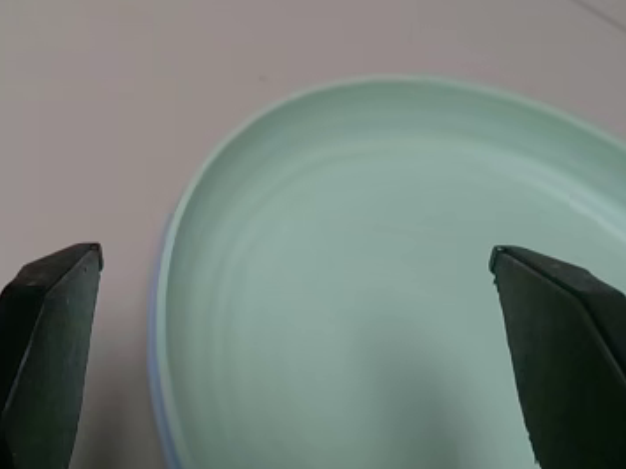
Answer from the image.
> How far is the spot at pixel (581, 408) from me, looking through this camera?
about 95 mm
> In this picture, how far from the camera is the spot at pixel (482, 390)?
about 189 mm
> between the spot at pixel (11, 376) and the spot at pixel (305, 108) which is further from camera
the spot at pixel (305, 108)
